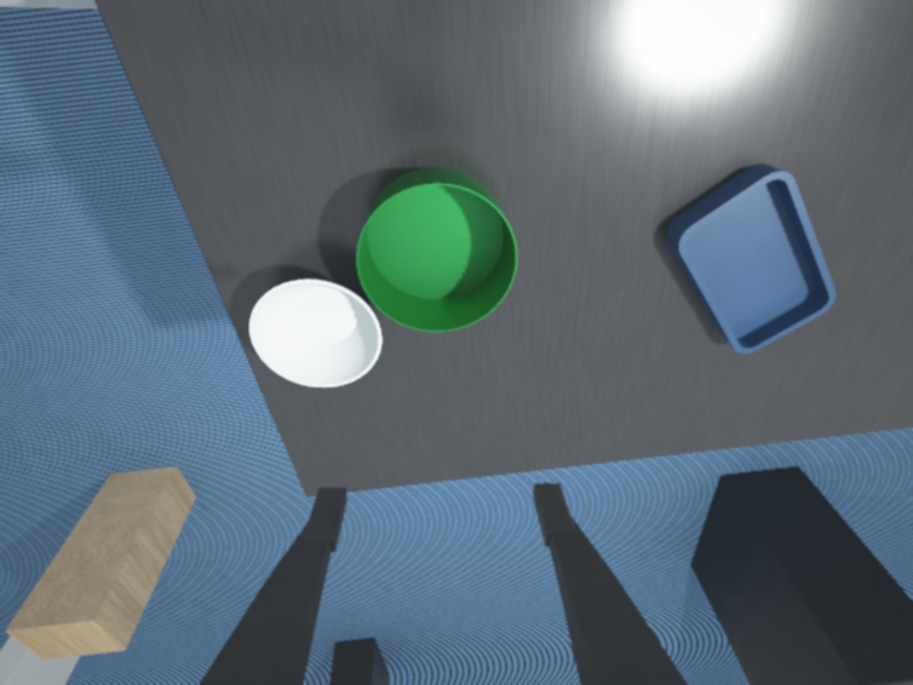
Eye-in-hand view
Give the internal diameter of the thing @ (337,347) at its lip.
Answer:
10.1 cm
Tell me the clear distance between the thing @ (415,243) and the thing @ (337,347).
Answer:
1.1 cm
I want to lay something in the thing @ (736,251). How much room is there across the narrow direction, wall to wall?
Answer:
8.2 cm
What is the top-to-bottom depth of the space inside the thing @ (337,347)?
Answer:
3.3 cm
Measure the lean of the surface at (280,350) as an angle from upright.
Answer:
33 degrees
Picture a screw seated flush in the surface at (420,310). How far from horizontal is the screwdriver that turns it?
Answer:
3 degrees
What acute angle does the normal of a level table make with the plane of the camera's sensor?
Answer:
55 degrees
